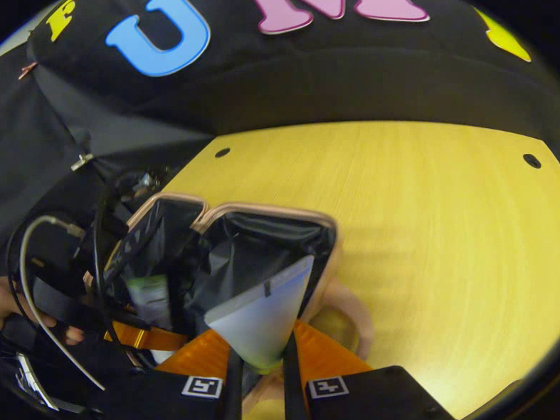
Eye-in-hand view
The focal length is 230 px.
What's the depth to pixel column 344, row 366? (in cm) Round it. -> 7 centimetres.
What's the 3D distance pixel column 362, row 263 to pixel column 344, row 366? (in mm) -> 230 millimetres.
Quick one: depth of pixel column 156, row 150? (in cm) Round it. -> 75 centimetres.
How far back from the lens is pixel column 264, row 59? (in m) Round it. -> 0.42 metres.
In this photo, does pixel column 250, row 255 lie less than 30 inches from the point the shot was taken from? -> Yes.
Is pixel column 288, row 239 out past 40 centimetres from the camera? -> No.
